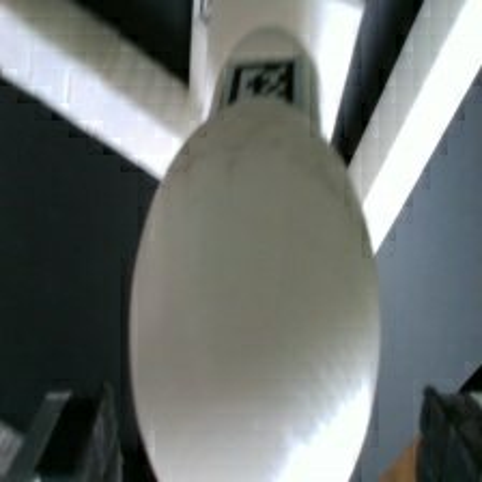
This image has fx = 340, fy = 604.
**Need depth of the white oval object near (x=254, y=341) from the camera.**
Depth: 0.060 m.

